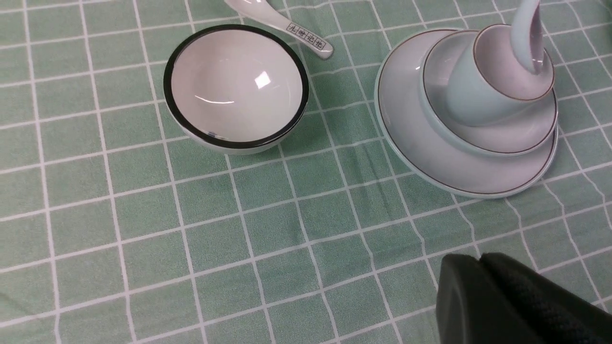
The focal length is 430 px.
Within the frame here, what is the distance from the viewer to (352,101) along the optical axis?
0.41m

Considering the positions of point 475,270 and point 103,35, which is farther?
point 103,35

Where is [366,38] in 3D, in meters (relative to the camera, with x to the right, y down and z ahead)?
(0.061, -0.143, 0.445)

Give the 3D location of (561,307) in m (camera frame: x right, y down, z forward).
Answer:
(0.052, 0.027, 0.089)

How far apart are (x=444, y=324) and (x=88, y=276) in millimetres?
294

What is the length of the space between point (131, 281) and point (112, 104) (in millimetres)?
154

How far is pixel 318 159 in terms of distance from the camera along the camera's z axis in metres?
0.39

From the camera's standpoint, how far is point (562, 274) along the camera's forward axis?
1.274 ft

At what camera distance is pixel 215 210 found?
358 mm

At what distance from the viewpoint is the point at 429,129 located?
0.39 metres

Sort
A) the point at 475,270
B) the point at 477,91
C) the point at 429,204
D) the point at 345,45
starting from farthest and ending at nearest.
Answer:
the point at 345,45
the point at 429,204
the point at 477,91
the point at 475,270

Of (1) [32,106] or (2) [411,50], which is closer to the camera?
(1) [32,106]

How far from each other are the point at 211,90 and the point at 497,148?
0.836ft

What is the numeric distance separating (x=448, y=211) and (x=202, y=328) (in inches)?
9.13

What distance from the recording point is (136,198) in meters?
0.35

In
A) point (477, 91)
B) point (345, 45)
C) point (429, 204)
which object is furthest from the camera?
point (345, 45)

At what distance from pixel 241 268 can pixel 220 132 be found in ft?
0.36

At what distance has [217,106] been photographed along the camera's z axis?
1.182 ft

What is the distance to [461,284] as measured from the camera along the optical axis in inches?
3.96

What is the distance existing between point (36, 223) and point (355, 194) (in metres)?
0.26

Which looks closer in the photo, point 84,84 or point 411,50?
point 84,84

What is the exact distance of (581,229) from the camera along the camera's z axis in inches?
16.04

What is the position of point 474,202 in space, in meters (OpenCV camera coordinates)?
(0.154, 0.023, 0.399)
